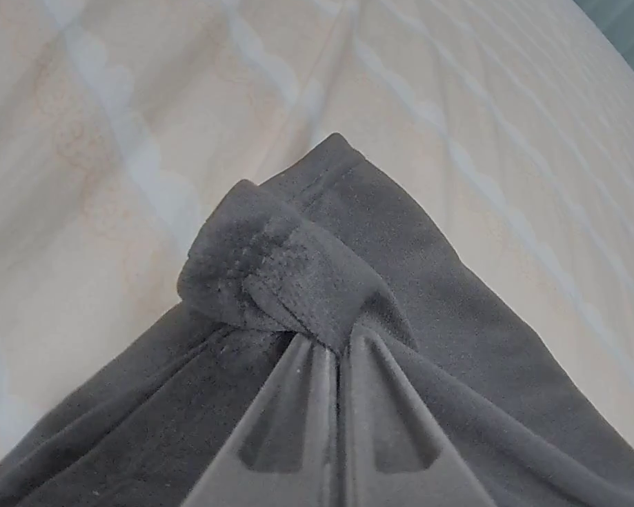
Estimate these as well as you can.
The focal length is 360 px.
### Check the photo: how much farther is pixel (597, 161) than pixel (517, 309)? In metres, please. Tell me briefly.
0.117 m more distance.

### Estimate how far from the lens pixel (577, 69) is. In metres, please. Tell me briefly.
Approximately 0.389 m.

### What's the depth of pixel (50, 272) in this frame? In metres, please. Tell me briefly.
0.093 m from the camera.

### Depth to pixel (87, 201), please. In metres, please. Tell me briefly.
Roughly 0.102 m.

